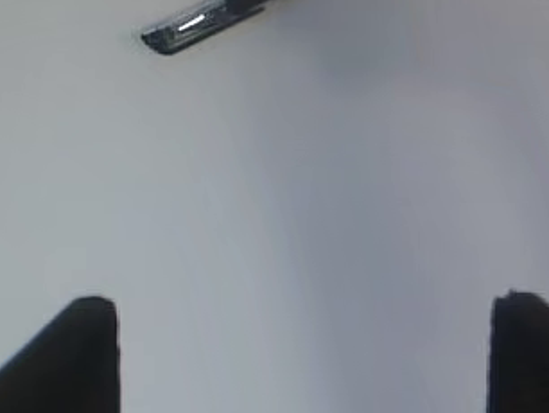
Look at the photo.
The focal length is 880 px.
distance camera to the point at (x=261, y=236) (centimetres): 36.0
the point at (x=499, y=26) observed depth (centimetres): 37.8
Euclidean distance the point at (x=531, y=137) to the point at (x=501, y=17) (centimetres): 5.4
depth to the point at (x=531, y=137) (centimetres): 37.4
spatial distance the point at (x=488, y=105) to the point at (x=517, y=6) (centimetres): 4.7
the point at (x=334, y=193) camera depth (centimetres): 36.4
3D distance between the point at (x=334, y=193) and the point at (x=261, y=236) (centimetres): 3.5
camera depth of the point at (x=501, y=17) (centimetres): 37.9
